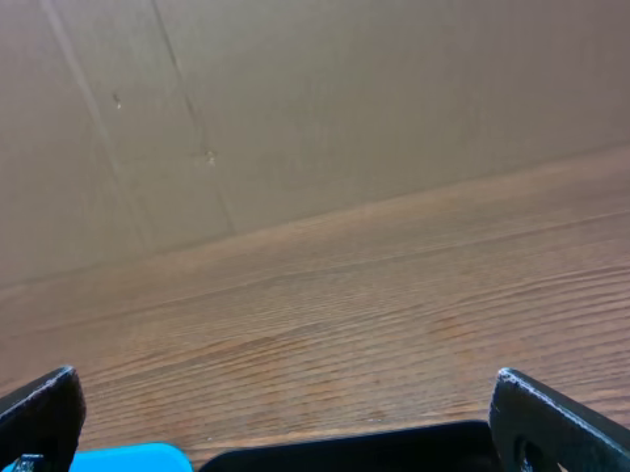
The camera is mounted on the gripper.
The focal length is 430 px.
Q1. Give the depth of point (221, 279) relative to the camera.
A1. I'd estimate 53.8 centimetres.

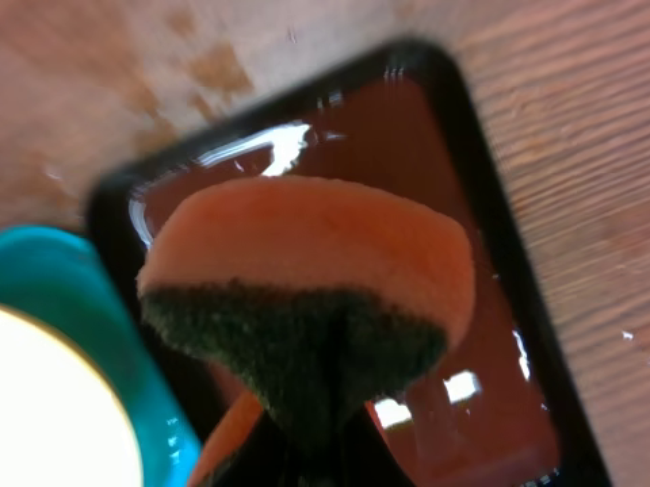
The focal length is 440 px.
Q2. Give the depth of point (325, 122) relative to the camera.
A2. I'd estimate 23.2 centimetres.

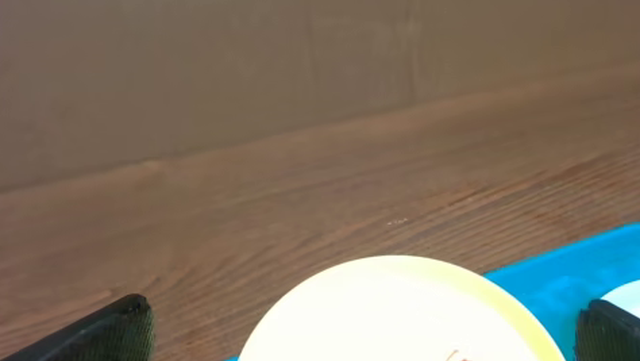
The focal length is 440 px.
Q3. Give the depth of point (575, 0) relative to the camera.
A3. I'd estimate 66.3 centimetres.

